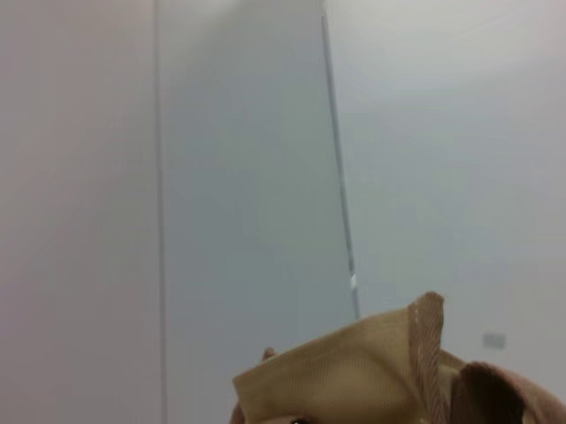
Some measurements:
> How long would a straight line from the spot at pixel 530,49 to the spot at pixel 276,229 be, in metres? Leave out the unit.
0.515
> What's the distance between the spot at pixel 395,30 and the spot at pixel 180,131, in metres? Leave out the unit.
0.529
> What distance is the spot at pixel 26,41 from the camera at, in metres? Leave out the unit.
0.556
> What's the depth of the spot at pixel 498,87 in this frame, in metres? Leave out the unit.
0.923
